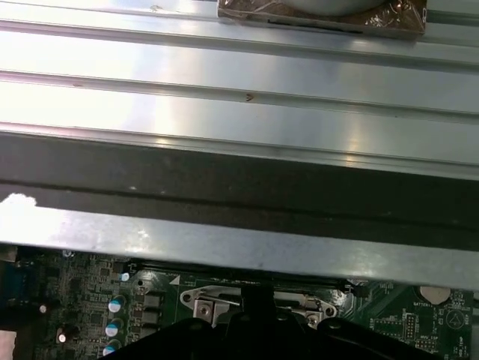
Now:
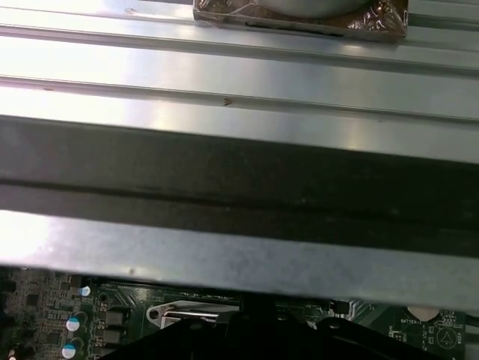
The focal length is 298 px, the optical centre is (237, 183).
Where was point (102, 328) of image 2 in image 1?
[140, 309]
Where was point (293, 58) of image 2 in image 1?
[312, 54]
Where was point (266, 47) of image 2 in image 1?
[287, 44]
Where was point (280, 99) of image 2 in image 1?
[300, 95]
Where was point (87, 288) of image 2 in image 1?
[127, 274]
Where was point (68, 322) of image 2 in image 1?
[110, 304]
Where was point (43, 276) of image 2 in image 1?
[84, 262]
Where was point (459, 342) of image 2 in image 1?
[466, 323]
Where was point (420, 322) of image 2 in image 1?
[432, 305]
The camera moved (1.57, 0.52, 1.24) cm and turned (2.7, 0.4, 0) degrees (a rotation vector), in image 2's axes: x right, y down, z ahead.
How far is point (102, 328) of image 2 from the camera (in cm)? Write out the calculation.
Same point in image 1: (140, 309)
Lens distortion: small
Without the rotation = (140, 309) rotated by (-2.7, -0.4, 0) degrees = (136, 326)
Disparity in x = 136 - 102 = 34 px
Pixels from centre = 136 - 237 = -101 px
Depth = (focal length * move right - pixels from centre * move ahead) / disparity = (298 * 1.57 - (-101) * 1.24) / 34 = (467.86 - (-125.24)) / 34 = 593.1 / 34 = 17.4 cm
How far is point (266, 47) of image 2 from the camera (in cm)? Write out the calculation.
Same point in image 1: (287, 44)
Lens distortion: small
Without the rotation = (287, 44) rotated by (-2.7, -0.4, 0) degrees = (284, 61)
Disparity in x = 284 - 266 = 18 px
Pixels from centre = 284 - 237 = 47 px
Depth = (focal length * move right - pixels from centre * move ahead) / disparity = (298 * 1.57 - 47 * 1.24) / 18 = (467.86 - 58.28) / 18 = 409.58 / 18 = 22.8 cm
